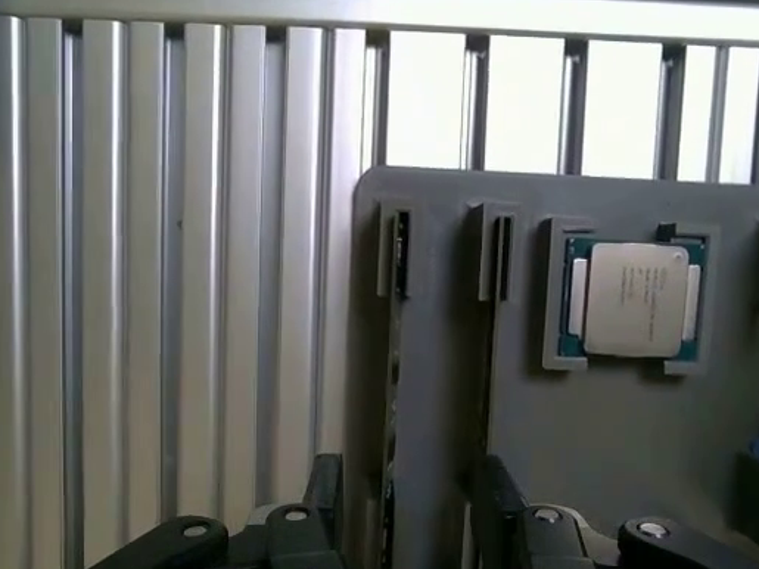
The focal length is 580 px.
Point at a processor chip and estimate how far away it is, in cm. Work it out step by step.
Pixel: (635, 302)
Endpoints: (633, 355), (640, 243)
Size in the image = √((640 − 633)² + (355 − 243)²) = 112 px
True size ≈ 4.2 cm
Distance from the camera = focal length × true size ÷ size in the image = 580 × 4.2 ÷ 112 = 21.8 cm
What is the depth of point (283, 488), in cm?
24.3
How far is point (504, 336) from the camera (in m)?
0.232
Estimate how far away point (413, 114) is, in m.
0.233
